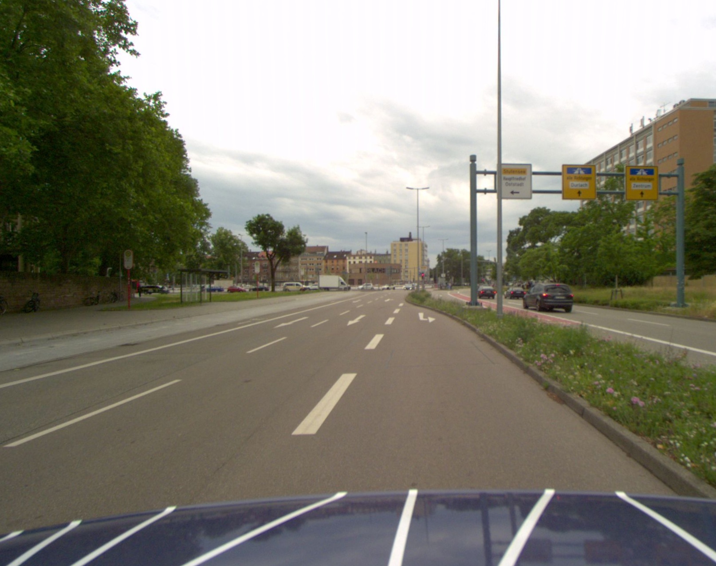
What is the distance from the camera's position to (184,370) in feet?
30.8

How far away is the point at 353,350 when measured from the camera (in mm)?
10781

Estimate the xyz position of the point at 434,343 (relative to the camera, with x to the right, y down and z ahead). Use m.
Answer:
(2.22, 1.71, 11.13)

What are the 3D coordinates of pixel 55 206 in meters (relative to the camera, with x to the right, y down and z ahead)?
(-17.93, -4.62, 27.51)

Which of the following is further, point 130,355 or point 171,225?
point 171,225

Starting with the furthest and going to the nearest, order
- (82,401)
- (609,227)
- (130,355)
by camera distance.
(609,227) > (130,355) > (82,401)

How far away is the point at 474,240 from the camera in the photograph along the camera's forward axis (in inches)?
752

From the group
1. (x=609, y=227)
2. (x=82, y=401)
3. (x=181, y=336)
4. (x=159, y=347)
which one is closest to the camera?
(x=82, y=401)

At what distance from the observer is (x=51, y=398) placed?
7531 mm

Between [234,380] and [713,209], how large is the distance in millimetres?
39606

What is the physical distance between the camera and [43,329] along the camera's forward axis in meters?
17.1

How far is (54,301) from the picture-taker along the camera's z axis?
2828 centimetres

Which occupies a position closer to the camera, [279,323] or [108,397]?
[108,397]

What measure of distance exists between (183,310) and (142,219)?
19.0 feet

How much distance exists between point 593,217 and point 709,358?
4561 cm

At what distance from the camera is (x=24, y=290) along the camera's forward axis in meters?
24.9

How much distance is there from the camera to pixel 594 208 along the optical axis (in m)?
45.2

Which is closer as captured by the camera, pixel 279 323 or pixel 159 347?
pixel 159 347

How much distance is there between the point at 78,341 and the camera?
1507cm

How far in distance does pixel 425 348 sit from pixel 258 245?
50940mm

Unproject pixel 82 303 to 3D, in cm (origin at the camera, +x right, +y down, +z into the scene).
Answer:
(-1943, 153, 3244)

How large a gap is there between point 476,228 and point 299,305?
1917 cm

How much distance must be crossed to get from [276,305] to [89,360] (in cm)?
2254
